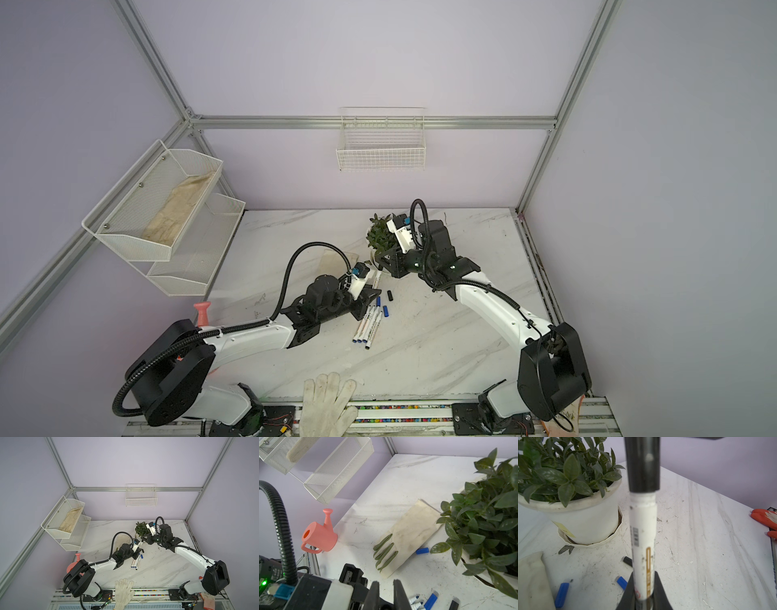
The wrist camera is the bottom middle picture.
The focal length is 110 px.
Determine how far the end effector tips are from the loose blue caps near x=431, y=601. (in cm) 22.2
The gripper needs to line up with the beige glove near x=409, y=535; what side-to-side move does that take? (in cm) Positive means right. 8.0
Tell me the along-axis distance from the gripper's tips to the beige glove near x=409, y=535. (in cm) 23.7
